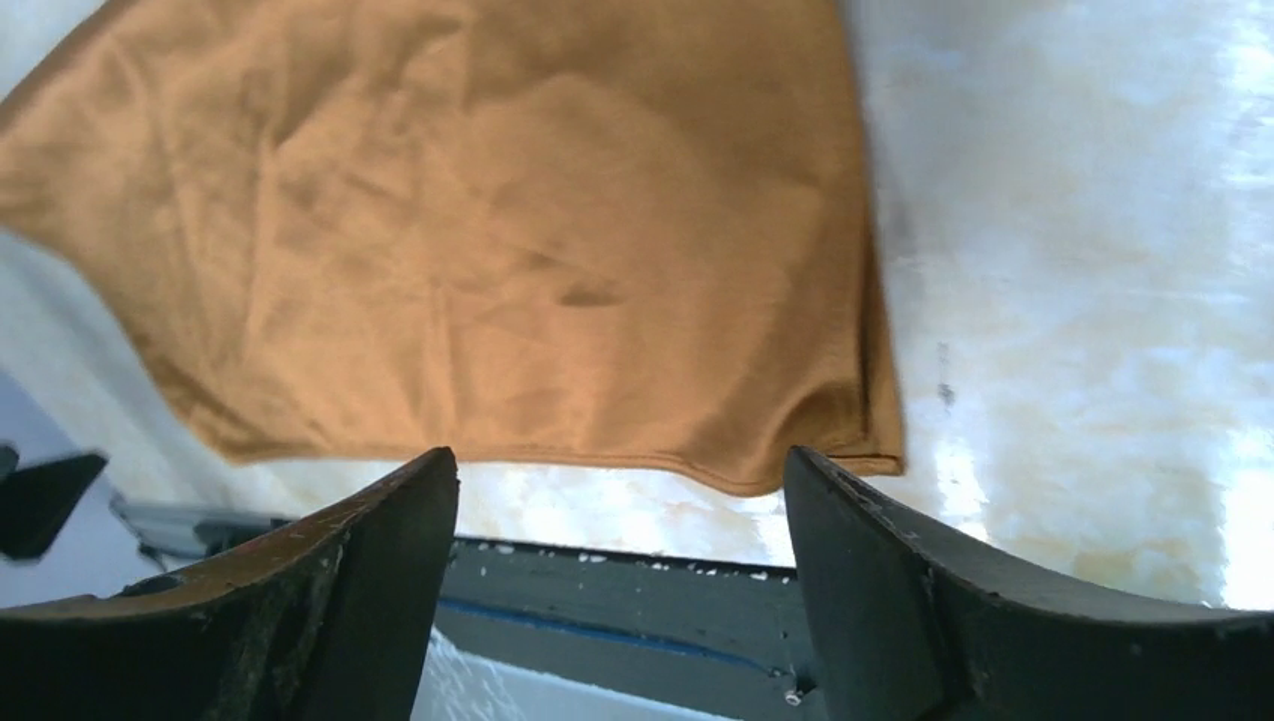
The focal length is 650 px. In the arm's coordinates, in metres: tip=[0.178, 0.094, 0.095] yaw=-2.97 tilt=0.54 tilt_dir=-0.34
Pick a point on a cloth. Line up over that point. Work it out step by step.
Cloth: pixel (470, 226)
Going straight down, the gripper lands at: (743, 296)
Error right in the image ≈ -0.108 m
Error up in the image ≈ 0.003 m
Image right, in the arm's axes = (cos(yaw), sin(yaw)) = (cos(-2.97), sin(-2.97)) = (-0.985, -0.171)
Image up, in the arm's axes = (-sin(yaw), cos(yaw)) = (0.171, -0.985)
Move = error right × image right + error up × image up = -0.108 × (-0.985, -0.171) + 0.003 × (0.171, -0.985) = (0.107, 0.016) m
New position = tip + move = (0.178, 0.094) + (0.107, 0.016) = (0.285, 0.110) m
Length of the move = √(0.107² + 0.016²) = 0.108 m
Lined up before moving (within 0.02 m)? 0.108 ≥ 0.02, so no
